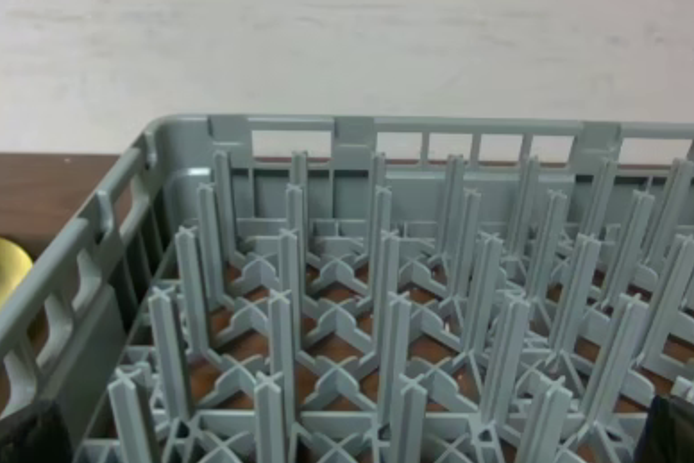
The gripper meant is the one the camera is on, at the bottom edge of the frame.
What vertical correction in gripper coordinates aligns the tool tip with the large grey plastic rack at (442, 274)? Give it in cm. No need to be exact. Down by 13 cm.
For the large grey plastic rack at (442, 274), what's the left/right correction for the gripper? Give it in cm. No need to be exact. Right by 7 cm.
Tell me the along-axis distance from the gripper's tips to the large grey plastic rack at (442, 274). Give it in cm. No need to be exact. 30 cm.
